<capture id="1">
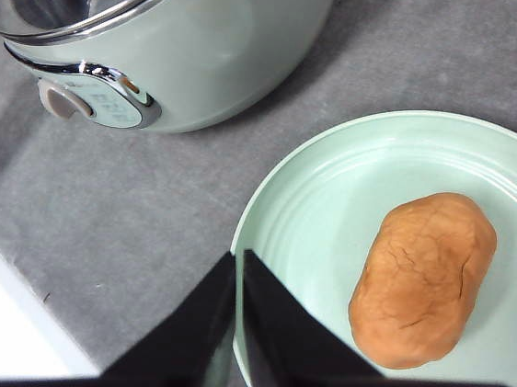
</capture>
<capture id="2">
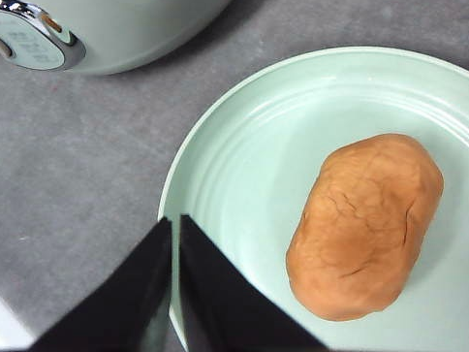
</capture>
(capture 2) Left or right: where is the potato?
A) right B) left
A) right
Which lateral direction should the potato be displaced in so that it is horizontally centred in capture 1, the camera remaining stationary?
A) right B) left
B) left
